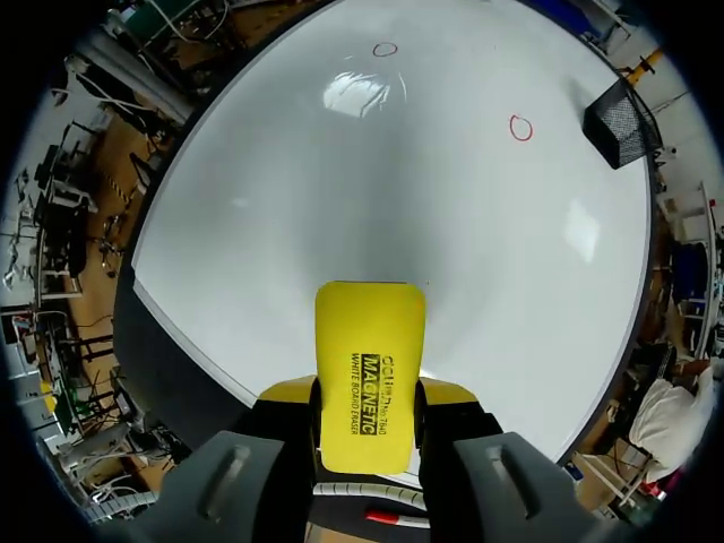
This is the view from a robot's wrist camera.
Along the camera's viewing axis, pixel x=376, y=440 is 90 mm out.
The segment joining pixel x=227, y=148 and pixel x=376, y=440 has a length of 264 mm.
The distance of pixel x=220, y=198 from pixel x=359, y=77 is about 178 mm.
The distance between the camera and pixel x=182, y=248 comes out to 184 mm.
The estimated depth of pixel x=225, y=277 from the camera is 180 mm.
